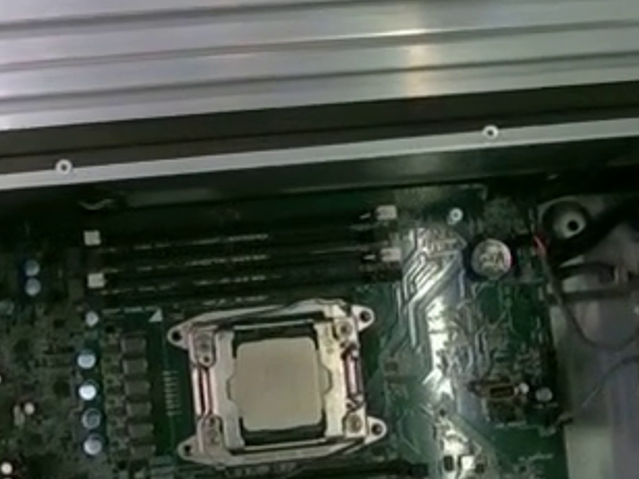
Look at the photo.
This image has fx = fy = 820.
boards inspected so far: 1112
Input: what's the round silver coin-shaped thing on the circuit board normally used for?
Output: it looks like a coin cell battery, which normally keeps the clock and settings powered when the computer is off.
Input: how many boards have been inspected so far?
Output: 1112 boards
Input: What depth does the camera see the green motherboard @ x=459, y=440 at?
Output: 416 mm
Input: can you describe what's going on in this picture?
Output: it's a view down into an open computer, with a green circuit board along the bottom. a square processor sits in a metal socket frame, with long dark memory slots above it. a ridged silver metal panel runs across the top, and there are some cables on the right.
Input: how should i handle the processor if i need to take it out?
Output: ground yourself and hold it by the edges
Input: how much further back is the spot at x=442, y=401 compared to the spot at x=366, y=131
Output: 150 mm
